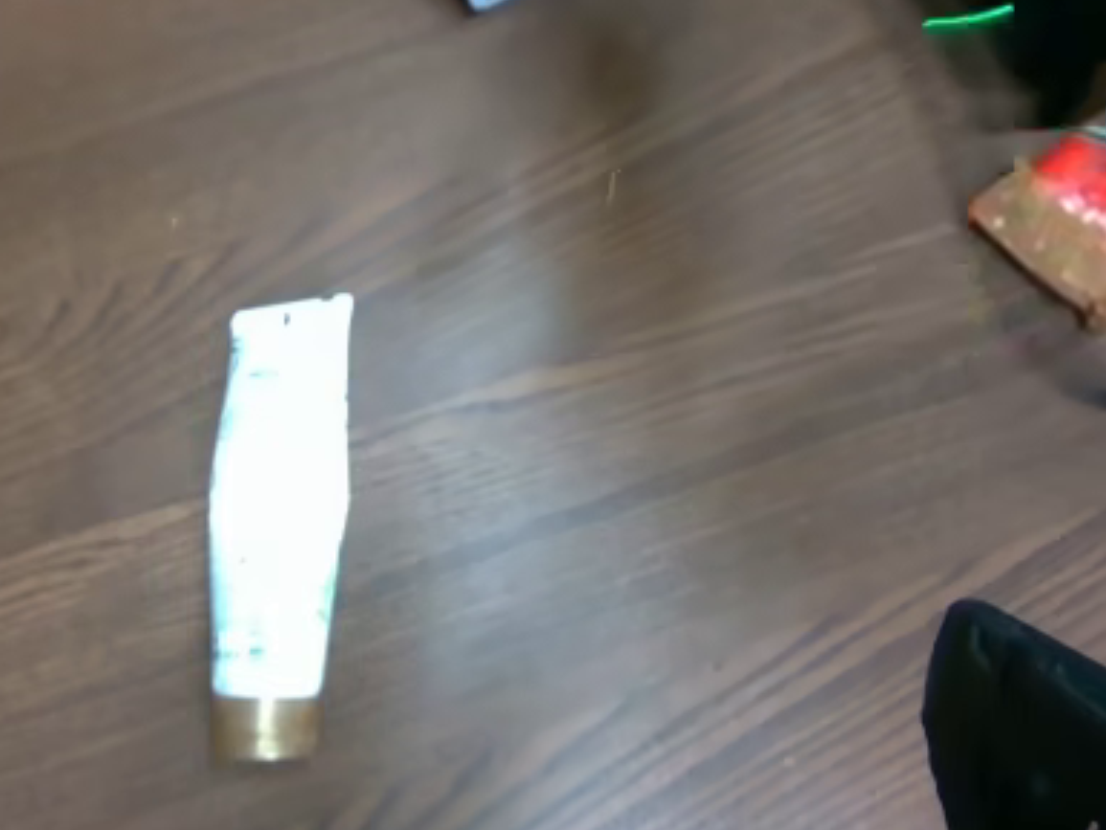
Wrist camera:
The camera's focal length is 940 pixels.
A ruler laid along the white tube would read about 0.219 metres.
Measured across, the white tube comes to 0.065 metres.
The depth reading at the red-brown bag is 0.479 metres.
